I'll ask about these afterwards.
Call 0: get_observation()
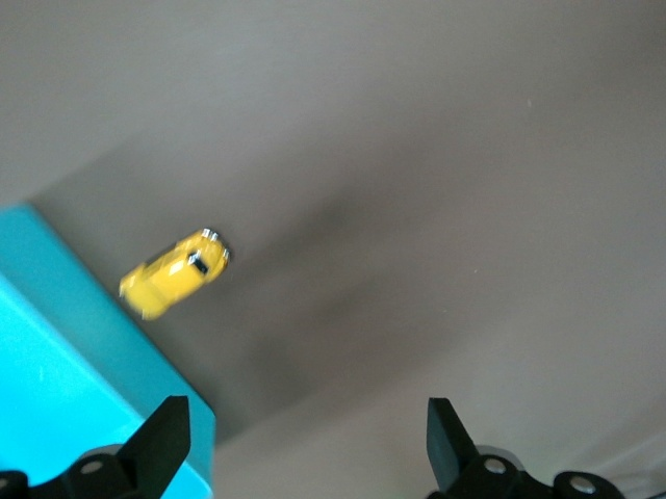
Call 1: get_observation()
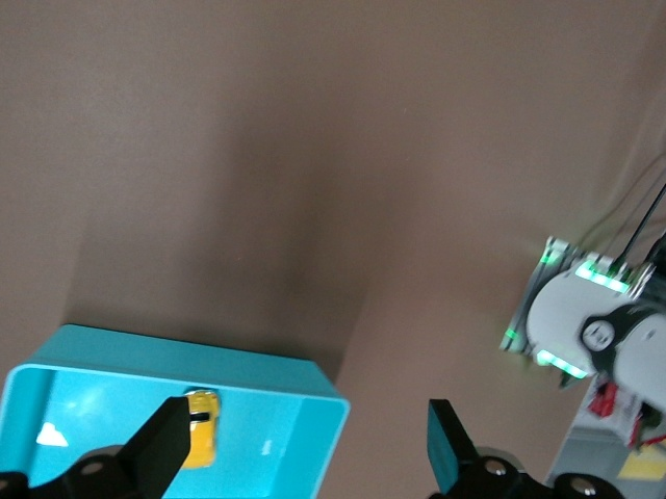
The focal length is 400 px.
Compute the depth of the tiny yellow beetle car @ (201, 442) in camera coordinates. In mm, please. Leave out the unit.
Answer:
485
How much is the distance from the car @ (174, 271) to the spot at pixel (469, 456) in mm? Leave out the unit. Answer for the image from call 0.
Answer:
320
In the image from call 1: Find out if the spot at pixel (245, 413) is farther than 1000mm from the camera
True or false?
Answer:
False.
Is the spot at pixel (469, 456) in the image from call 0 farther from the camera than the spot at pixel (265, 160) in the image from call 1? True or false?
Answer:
False.
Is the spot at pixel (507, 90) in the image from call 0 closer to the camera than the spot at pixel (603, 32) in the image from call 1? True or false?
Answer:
True.
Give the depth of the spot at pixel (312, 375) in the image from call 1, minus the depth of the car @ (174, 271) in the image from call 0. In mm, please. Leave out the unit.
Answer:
125
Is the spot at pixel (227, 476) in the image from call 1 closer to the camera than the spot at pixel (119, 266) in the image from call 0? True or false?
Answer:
False.
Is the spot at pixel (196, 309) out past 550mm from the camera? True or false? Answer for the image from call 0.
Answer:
False.
